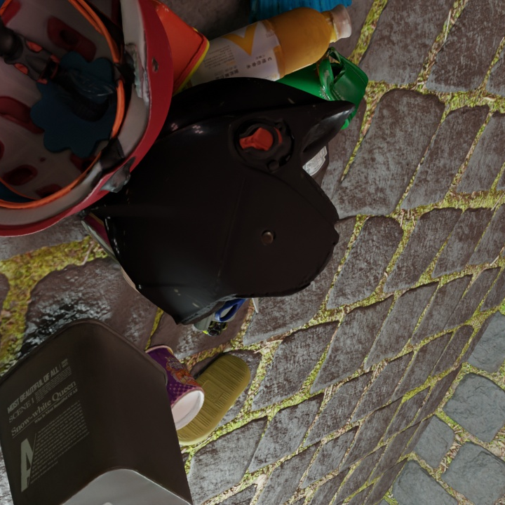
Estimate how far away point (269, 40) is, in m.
0.691
